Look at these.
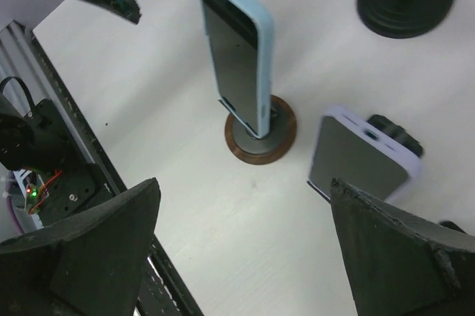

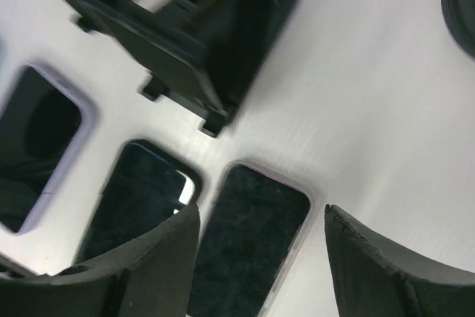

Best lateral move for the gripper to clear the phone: right.
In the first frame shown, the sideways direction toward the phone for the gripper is right.
